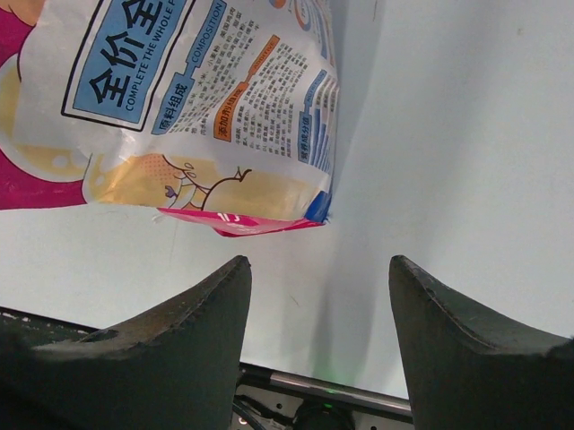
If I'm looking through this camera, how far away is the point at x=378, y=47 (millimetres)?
379 mm.
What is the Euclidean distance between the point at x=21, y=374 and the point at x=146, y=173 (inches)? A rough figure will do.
7 in.
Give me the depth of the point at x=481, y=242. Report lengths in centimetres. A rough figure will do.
36 cm.
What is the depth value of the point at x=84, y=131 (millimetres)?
166 mm.
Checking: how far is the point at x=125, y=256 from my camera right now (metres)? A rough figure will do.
0.46 m.
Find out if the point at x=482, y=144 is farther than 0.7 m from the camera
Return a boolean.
False
